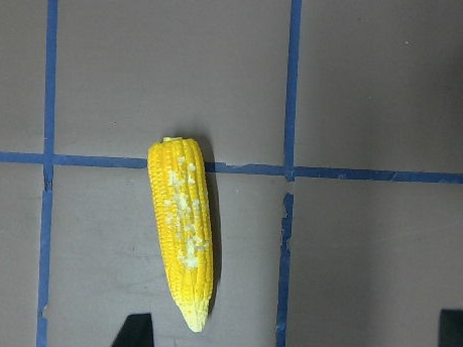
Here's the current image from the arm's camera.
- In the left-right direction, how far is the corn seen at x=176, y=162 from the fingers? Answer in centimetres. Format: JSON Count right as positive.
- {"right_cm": -8.6}
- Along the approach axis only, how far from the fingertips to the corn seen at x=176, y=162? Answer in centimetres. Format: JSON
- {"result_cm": 26.2}
